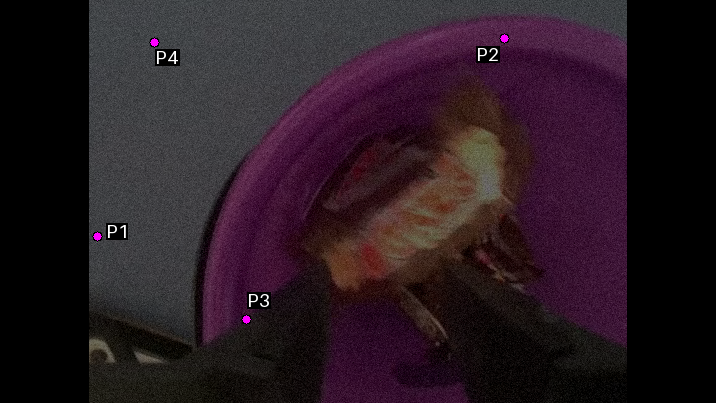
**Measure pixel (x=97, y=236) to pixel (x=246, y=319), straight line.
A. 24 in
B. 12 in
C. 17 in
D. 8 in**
D

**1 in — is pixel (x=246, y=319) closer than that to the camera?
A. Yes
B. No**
B

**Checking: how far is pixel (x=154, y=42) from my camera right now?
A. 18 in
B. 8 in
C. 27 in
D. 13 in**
B

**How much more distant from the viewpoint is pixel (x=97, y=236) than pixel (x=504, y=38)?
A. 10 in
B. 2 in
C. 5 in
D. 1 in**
C

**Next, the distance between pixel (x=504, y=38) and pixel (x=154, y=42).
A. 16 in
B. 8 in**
B

